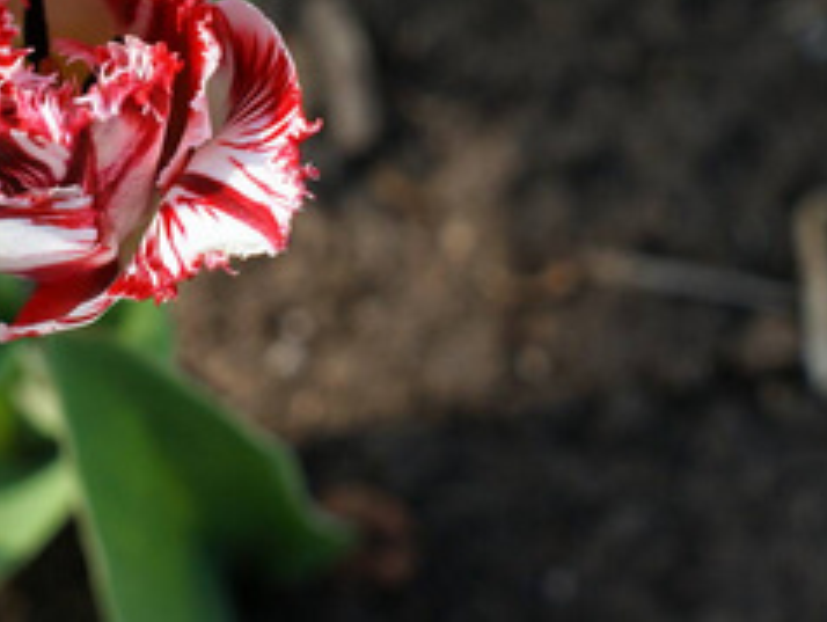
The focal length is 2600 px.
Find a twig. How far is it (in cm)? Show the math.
Location: (689, 279)
Opposite edges: (588, 262), (790, 297)
Span in the image = √((790 − 588)² + (297 − 262)²) = 205 px
True span ≈ 3.7 cm
Depth = focal length × true span / span in the image = 2600 × 3.7 / 205 = 46.9 cm
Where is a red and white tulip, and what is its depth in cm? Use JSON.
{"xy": [67, 36], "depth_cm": 30.4}
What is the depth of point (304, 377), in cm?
46.6
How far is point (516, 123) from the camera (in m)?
0.486
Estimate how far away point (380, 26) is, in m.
0.501
